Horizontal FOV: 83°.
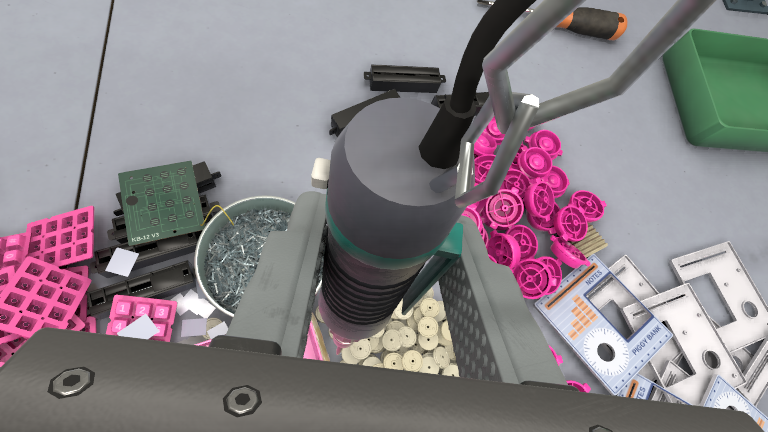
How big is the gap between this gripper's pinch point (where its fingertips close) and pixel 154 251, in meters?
0.299

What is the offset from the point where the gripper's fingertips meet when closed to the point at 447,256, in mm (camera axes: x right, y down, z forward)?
(18, 7, -28)

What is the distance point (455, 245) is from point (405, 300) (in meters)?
0.062

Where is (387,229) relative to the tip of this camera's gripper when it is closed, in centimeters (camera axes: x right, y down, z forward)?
(0.1, -0.2, -6.3)

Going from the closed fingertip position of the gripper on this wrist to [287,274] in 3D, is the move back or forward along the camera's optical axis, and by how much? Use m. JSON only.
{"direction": "back", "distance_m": 0.051}

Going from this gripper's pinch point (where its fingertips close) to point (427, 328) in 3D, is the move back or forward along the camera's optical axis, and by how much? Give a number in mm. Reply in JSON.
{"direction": "forward", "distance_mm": 245}

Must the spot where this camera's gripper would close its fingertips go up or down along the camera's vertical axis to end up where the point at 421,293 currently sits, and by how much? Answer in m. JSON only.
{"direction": "down", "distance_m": 0.023}

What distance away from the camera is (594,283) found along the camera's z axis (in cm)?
45.3

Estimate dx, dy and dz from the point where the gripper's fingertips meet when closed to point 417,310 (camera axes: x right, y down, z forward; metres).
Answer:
(0.031, 0.085, 0.256)

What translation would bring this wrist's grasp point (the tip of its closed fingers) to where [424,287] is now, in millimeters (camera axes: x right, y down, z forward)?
(14, 20, -2)

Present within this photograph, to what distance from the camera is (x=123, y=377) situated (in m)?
0.055

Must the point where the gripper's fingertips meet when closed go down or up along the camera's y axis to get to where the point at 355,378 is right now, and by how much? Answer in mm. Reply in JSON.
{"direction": "down", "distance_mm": 19}

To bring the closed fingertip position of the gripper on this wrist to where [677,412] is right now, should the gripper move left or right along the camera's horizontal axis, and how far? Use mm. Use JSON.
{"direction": "right", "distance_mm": 46}

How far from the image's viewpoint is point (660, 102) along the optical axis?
57.6 centimetres

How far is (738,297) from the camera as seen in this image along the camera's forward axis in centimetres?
48.8

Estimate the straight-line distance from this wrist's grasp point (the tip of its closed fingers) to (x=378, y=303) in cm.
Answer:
2.7

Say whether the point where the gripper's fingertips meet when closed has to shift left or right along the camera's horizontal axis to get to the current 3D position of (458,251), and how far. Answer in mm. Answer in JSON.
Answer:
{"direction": "right", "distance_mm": 21}

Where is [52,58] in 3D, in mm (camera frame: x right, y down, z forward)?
(-337, -160, 440)
